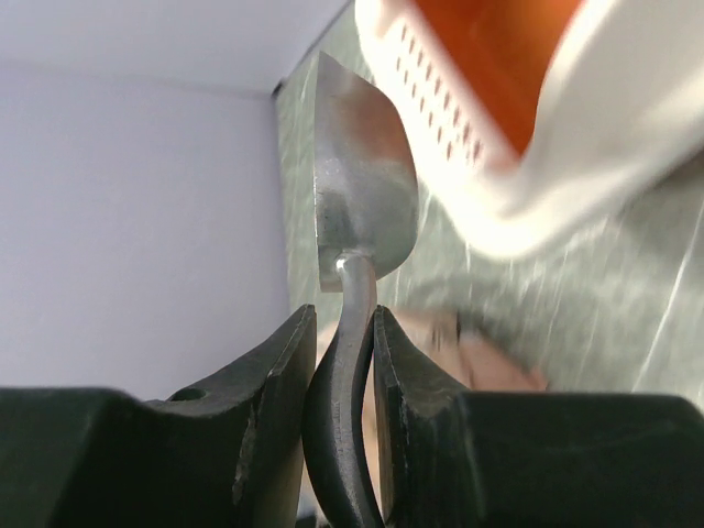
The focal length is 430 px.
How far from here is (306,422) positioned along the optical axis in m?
0.11

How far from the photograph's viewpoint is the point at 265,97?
923 mm

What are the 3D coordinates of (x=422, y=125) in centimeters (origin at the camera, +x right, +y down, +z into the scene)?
(4.5, -9.9, 31.3)

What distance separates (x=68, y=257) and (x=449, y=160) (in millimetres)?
710

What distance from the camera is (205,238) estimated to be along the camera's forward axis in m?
0.84

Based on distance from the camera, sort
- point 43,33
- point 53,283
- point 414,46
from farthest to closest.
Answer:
point 53,283 > point 43,33 > point 414,46

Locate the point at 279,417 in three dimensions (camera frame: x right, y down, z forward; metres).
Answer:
(-0.016, 0.031, 0.086)

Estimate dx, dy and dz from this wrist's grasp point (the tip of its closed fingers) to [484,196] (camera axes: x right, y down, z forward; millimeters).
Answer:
(77, -56, 99)

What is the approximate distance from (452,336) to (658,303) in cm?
15.7

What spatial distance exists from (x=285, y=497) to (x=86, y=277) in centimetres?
79.1

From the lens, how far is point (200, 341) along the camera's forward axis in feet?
2.70

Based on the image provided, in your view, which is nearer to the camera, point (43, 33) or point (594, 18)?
point (594, 18)

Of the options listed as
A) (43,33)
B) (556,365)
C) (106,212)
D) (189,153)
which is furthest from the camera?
(189,153)

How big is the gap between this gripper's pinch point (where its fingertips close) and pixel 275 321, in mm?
772

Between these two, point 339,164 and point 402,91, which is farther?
point 402,91

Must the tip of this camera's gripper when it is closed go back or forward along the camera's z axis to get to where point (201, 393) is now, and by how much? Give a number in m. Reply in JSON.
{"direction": "back", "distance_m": 0.074}

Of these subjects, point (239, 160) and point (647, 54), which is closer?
point (647, 54)

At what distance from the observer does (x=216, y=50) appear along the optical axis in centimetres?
73.7

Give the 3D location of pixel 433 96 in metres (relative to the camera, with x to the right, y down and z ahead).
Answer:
(0.052, -0.117, 0.305)

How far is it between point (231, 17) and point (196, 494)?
0.74 meters

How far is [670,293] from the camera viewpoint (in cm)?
27.8

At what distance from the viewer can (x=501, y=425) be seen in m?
0.03

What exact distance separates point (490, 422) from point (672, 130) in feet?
0.66

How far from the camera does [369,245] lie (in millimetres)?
153

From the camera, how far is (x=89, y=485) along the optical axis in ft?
0.11

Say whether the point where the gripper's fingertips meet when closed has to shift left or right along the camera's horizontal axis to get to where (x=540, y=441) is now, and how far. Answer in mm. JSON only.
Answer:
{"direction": "right", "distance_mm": 18}

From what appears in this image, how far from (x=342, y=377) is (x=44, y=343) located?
0.78 metres
